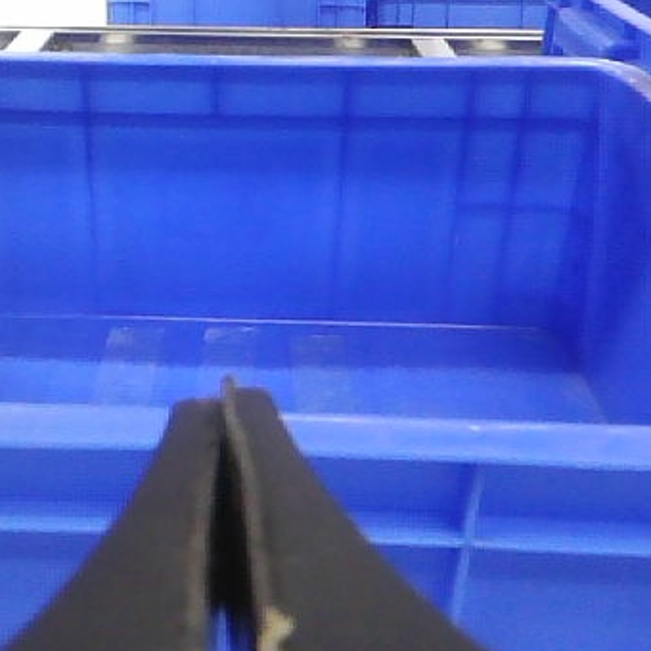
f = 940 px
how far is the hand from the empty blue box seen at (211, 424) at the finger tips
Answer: ~16 millimetres.
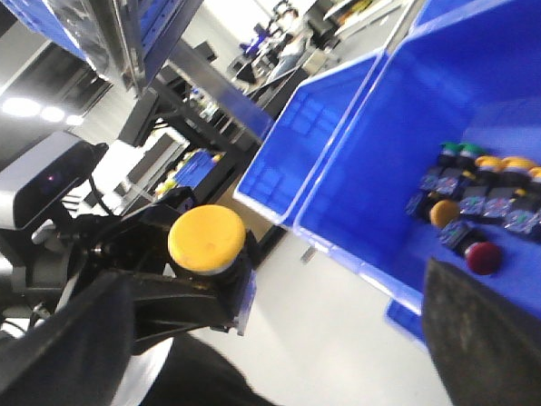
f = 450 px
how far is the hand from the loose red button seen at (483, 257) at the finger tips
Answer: ~436 millimetres.
